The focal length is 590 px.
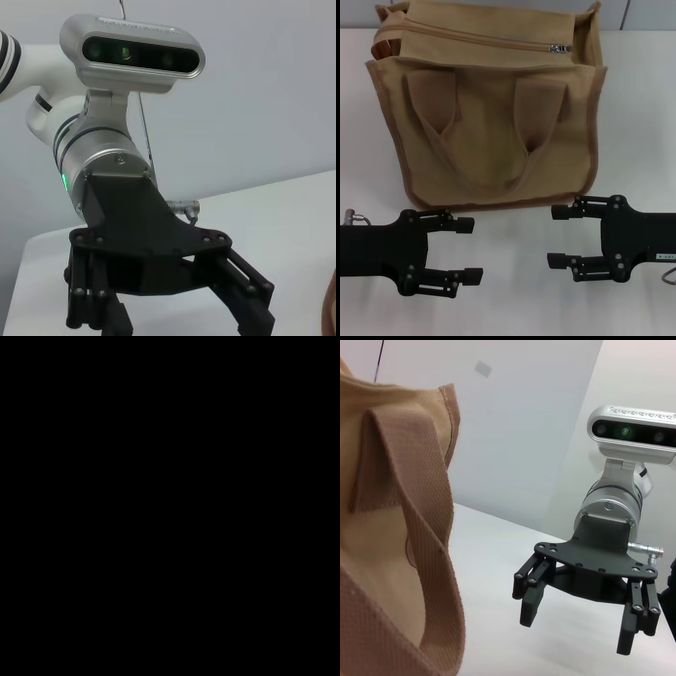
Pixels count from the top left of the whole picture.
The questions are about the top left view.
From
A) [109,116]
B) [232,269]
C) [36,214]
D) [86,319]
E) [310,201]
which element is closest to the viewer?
[86,319]

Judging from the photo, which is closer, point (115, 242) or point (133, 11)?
point (115, 242)

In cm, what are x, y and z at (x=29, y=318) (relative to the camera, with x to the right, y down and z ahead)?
(-12.6, 13.6, 53.8)

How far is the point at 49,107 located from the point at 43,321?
19.0 cm

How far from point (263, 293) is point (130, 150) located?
15.7 centimetres

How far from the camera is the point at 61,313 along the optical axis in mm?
536

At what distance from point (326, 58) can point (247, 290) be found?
0.591 metres

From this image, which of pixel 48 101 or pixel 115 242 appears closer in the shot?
pixel 115 242

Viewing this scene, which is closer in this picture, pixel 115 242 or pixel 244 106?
pixel 115 242

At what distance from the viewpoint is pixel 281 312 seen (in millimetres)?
472

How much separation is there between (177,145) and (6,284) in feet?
1.039

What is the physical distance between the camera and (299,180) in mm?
841

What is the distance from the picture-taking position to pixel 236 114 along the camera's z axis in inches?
32.93

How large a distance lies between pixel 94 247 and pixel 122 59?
134mm

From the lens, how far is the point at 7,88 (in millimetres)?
488

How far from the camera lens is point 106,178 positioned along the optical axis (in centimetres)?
40.3

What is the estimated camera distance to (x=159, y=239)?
33.5cm

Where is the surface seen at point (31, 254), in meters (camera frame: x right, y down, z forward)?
(-0.165, 0.105, 0.713)

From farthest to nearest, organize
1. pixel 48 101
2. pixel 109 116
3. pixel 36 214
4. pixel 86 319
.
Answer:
pixel 36 214
pixel 48 101
pixel 109 116
pixel 86 319

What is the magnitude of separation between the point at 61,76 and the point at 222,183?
398 mm

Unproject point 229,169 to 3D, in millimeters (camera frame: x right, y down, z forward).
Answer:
(89, 1, 852)

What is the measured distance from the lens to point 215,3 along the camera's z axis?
0.800 metres

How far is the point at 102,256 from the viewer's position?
318 millimetres
